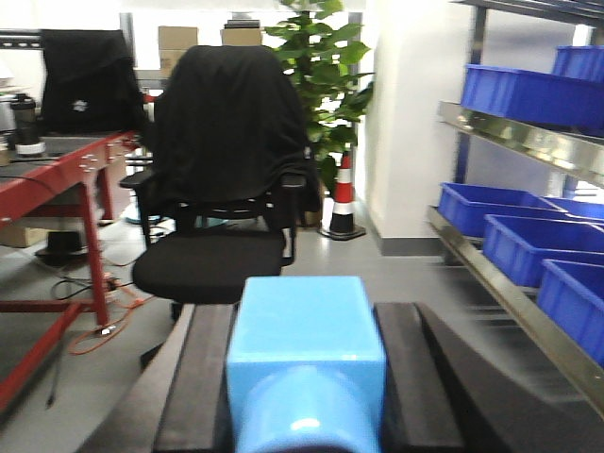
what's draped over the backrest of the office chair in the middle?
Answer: A dark piece of clothing, it looks like a jacket, is draped over the backrest.
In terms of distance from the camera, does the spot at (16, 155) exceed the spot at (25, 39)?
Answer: nope
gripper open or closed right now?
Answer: Closed on an object
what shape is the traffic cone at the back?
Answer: It's a tapered cone, narrow at the top and wider at the bottom.
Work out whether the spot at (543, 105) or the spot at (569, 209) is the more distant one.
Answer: the spot at (569, 209)
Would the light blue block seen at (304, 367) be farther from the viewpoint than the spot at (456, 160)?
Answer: nope
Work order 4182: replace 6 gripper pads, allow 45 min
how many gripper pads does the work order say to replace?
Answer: It says to replace 6 gripper pads.
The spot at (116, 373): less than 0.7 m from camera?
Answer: nope
